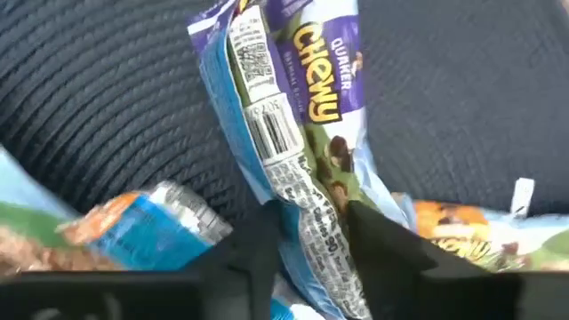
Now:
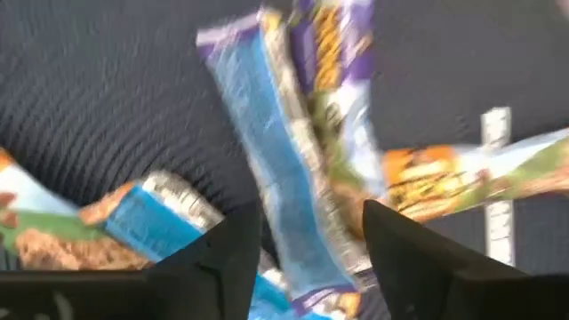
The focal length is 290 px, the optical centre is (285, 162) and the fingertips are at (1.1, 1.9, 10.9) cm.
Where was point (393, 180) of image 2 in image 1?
[426, 233]
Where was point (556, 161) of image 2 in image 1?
out of view
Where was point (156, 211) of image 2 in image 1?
[166, 228]
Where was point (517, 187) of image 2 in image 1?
[537, 264]
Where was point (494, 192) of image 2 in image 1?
[517, 265]
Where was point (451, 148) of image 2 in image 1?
[481, 211]
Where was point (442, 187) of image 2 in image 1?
[468, 250]
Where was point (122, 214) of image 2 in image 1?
[125, 231]
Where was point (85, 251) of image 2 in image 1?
[66, 264]
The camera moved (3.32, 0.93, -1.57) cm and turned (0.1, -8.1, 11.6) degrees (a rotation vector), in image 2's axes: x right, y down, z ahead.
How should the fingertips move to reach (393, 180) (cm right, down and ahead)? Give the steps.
In image 1: (426, 233)
Lens distortion: small
Corrected for the turn = (426, 233) rotated by (-0.1, 8.1, -11.6) degrees = (494, 203)
Parallax in x = 494 − 393 = 101 px
Pixels from centre = 494 − 285 = 209 px
Depth = (focal length × move right − pixels from centre × move ahead) / parallax = (290 × 3.32 − 209 × (-1.57)) / 101 = (962.8 − (-328.13)) / 101 = 1290.93 / 101 = 12.8 cm
Right of the camera = (x − centre x) × depth / focal length = (393 − 285) × 12.8 / 290 = 4.8 cm
Down from the camera = (y − centre y) × depth / focal length = (180 − 162) × 12.8 / 290 = 0.8 cm
From the fingertips = (right, down, depth) − fingertips = (4.8, 0.8, 12.8) − (1.1, 1.9, 10.9) = (3.7, -1.1, 1.9) cm
Would closing now pinch that exact spot? no
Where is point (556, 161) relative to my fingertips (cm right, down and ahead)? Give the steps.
In image 1: out of view, so can't triangulate
Depth by eye ≈ 12.5 cm
Right of the camera ≈ 11.9 cm
Down from the camera ≈ 0.0 cm
From the fingertips = (right, down, depth) − fingertips = (11.9, 0.0, 12.5) − (1.1, 1.9, 10.9) = (10.8, -1.9, 1.6) cm
Would closing now pinch that exact spot? no
